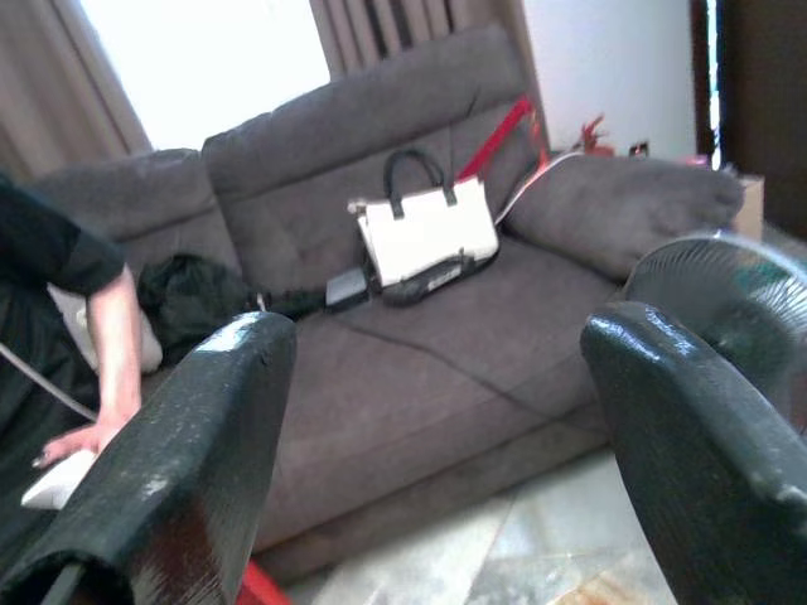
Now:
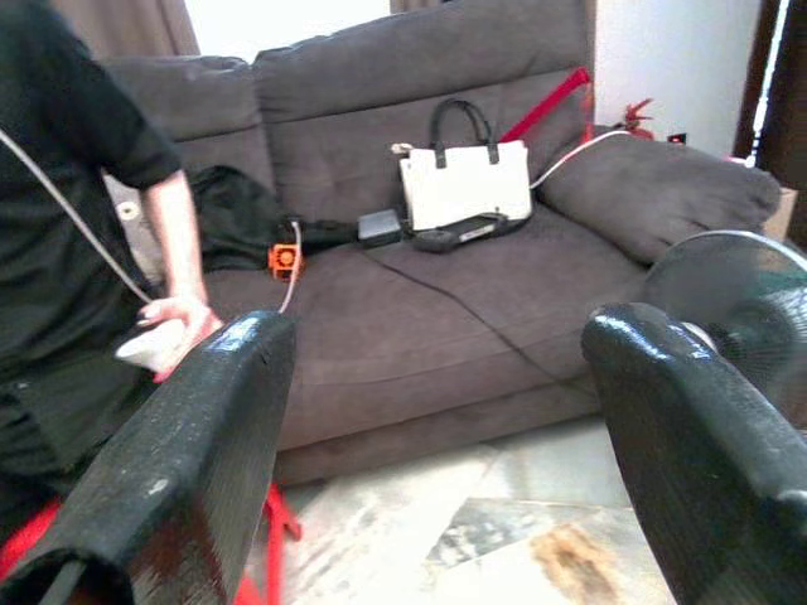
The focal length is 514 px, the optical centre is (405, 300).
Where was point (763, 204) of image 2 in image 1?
[727, 201]
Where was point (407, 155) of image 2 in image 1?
[364, 212]
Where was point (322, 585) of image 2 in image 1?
out of view
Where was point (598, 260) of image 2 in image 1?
[572, 285]
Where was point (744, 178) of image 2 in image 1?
[701, 178]
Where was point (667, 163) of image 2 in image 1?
[623, 175]
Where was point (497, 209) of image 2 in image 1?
[462, 251]
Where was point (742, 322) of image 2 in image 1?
[729, 326]
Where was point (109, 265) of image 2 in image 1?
[40, 385]
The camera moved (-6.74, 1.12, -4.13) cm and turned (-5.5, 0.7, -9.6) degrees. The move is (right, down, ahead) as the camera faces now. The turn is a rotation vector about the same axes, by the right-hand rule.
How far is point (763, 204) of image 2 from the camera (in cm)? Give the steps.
Match in image 1: (727, 201)
Lens distortion: small
Without the rotation = (727, 201) rotated by (5.5, -0.7, 9.6) degrees = (740, 206)
Shift in x = 740 - 763 = -23 px
Pixels from centre = 740 - 405 = 335 px
Depth = (focal length * move right - pixels from centre * move ahead) / shift = (514 * (-6.74) - 335 * (-4.13)) / (-23) = (-3464.36 - (-1383.55)) / (-23) = -2080.81 / (-23) = 90.5 cm
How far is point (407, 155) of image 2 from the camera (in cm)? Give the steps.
Match in image 1: (364, 212)
Lens distortion: small
Without the rotation = (364, 212) rotated by (5.5, -0.7, 9.6) degrees = (377, 154)
Shift in x = 377 - 407 = -30 px
Pixels from centre = 377 - 405 = -28 px
Depth = (focal length * move right - pixels from centre * move ahead) / shift = (514 * (-6.74) - (-28) * (-4.13)) / (-30) = (-3464.36 - 115.64) / (-30) = -3580 / (-30) = 119.3 cm
